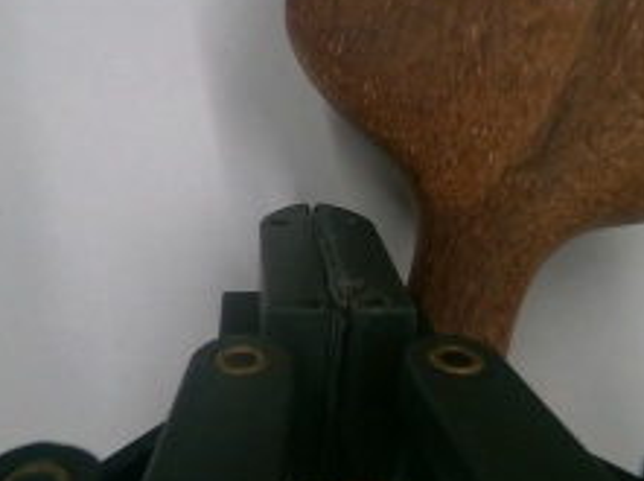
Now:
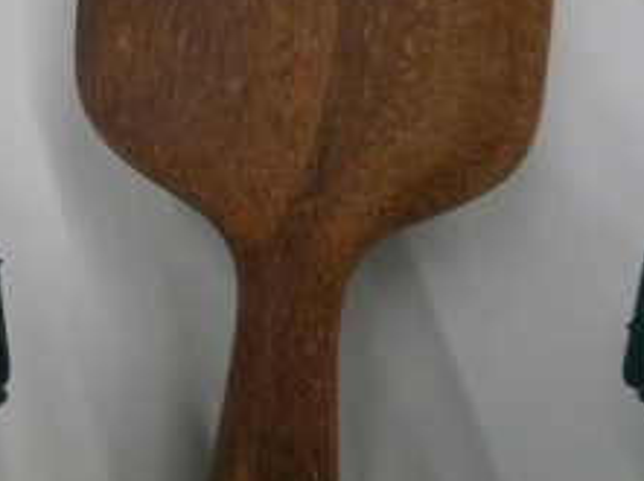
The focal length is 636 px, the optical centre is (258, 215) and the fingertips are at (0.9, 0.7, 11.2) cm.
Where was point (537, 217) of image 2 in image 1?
out of view
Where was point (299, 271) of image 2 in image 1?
[498, 248]
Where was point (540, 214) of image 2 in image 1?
out of view
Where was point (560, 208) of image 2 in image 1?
out of view
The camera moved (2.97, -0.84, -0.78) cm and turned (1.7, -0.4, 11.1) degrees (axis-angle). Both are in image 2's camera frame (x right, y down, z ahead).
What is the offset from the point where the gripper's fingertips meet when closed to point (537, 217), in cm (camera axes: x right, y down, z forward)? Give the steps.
Same point in image 1: out of view, so can't triangulate
Depth ≈ 13.6 cm
Right of the camera = (x − centre x) × depth / focal length = (537 − 258) × 13.6 / 636 = 6.0 cm
Down from the camera = (y − centre y) × depth / focal length = (217 − 215) × 13.6 / 636 = 0.0 cm
From the fingertips = (right, down, depth) − fingertips = (6.0, 0.0, 13.6) − (0.9, 0.7, 11.2) = (5.1, -0.7, 2.4) cm
Between the fingers? no
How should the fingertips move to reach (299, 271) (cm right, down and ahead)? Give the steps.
Same point in image 1: (498, 248)
Lens distortion: small
Without the rotation = (498, 248) rotated by (-1.7, 0.4, -11.1) degrees = (507, 219)
Shift in x = 507 − 299 = 208 px
Pixels from centre = 507 − 258 = 249 px
Depth = (focal length × move right − pixels from centre × move ahead) / shift = (636 × 2.97 − 249 × (-0.78)) / 208 = (1888.92 − (-194.22)) / 208 = 2083.14 / 208 = 10.0 cm
Right of the camera = (x − centre x) × depth / focal length = (299 − 258) × 10.0 / 636 = 0.6 cm
Down from the camera = (y − centre y) × depth / focal length = (271 − 215) × 10.0 / 636 = 0.9 cm
From the fingertips = (right, down, depth) − fingertips = (0.6, 0.9, 10.0) − (0.9, 0.7, 11.2) = (-0.3, 0.2, -1.2) cm
Between the fingers? yes
